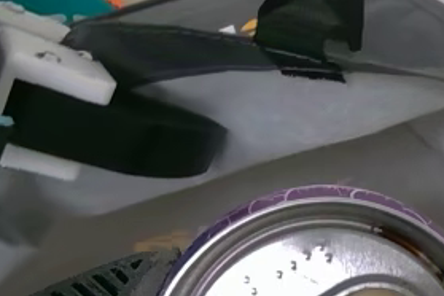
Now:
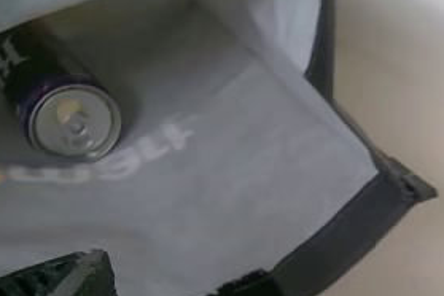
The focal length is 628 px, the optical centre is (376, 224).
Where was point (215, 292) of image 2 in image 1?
out of view
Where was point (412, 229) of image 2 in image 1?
out of view
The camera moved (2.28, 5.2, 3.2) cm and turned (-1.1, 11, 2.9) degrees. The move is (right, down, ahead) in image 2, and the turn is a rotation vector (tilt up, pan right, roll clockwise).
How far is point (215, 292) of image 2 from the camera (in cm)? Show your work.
In image 1: out of view, so can't triangulate
Depth ~ 27.2 cm
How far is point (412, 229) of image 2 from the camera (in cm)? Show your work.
In image 1: out of view, so can't triangulate
Depth ~ 43.1 cm
